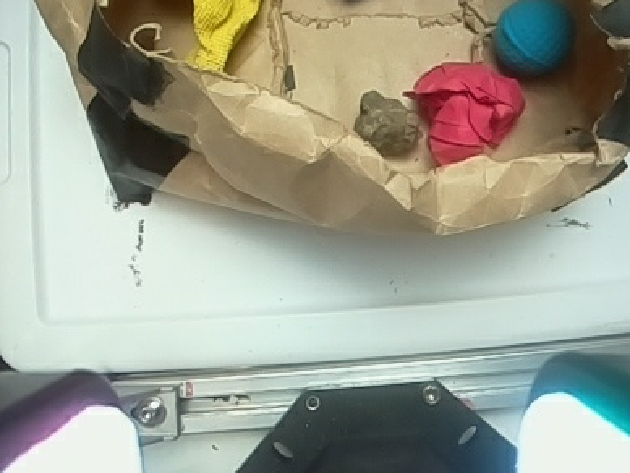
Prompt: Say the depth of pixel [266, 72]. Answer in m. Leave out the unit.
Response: 0.273

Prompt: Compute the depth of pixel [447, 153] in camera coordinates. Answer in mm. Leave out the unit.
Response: 251

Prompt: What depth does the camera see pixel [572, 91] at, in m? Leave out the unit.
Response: 0.256

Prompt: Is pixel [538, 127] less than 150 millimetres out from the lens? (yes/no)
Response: no

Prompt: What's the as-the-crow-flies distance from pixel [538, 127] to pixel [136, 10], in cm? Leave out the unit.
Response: 20.3

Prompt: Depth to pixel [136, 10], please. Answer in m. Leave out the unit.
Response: 0.248

